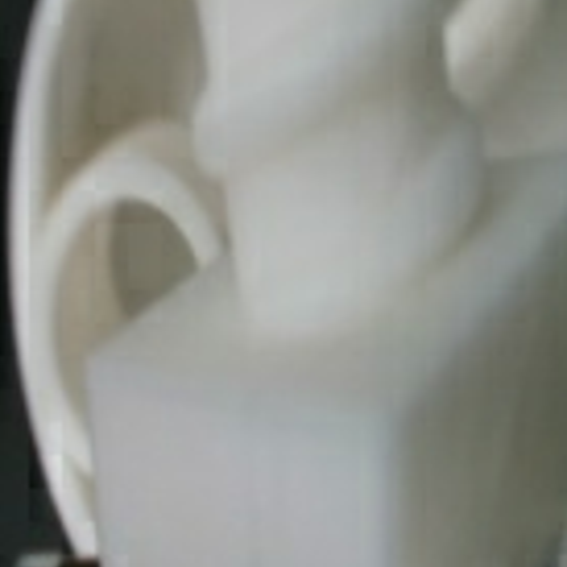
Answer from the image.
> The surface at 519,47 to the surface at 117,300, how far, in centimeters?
approx 7.7cm
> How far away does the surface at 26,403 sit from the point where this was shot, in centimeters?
It's roughly 13.9cm from the lens.
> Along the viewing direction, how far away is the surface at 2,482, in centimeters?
Maybe 14.3cm.
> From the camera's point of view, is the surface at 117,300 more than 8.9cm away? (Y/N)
Y
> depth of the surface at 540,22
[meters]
Roughly 0.118m.
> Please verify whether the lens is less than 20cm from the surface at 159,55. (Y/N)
Y
